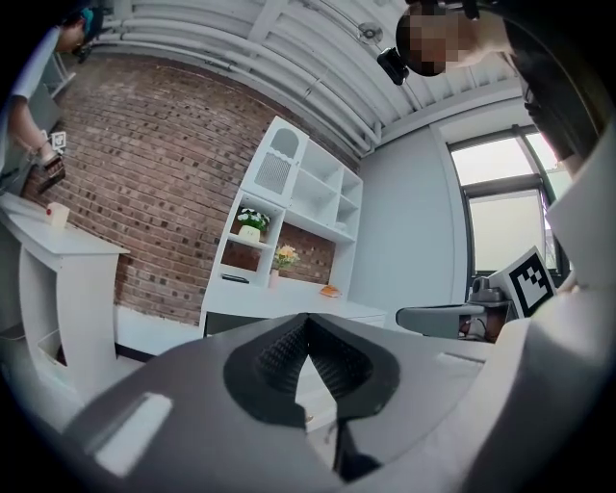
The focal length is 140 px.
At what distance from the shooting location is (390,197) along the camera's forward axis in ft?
4.73

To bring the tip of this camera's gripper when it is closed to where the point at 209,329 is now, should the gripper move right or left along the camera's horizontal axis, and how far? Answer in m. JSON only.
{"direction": "left", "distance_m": 0.294}

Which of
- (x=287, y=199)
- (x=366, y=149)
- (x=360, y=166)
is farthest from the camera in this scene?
(x=360, y=166)

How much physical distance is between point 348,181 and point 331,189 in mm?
404

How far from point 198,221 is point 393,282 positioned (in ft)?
5.32

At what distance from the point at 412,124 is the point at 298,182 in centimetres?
163.7

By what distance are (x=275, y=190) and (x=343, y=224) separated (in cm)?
68.7

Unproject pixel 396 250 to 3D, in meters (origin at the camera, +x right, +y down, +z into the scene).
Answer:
(0.813, 0.065, 1.249)

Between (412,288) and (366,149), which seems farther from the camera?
(366,149)

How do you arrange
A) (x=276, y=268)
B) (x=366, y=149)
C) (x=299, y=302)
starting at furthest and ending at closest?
(x=366, y=149) > (x=276, y=268) > (x=299, y=302)

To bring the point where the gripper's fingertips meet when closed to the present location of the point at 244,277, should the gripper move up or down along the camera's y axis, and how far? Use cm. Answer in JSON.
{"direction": "down", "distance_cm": 17.3}

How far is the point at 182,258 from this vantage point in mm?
765

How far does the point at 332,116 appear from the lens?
1.26 meters

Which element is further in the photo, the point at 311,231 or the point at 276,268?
the point at 311,231

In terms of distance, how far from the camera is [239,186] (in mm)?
1000

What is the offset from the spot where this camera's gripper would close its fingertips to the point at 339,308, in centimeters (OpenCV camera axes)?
(15.9, 31.1, 65.8)

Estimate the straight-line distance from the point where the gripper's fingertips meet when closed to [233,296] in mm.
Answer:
509

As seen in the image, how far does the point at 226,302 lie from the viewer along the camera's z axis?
407 millimetres

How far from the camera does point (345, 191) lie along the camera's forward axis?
59.36 inches

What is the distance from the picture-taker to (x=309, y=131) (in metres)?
1.44

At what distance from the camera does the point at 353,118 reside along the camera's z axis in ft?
4.02

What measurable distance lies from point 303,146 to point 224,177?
629 mm

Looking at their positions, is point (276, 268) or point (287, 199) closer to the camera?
point (287, 199)

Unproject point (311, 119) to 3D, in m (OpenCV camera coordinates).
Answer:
(0.022, -1.481, 1.424)

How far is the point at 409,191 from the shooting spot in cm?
127.3

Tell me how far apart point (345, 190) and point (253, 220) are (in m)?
1.10

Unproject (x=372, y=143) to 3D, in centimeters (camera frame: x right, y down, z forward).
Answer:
(80.0, -128.2, 156.3)
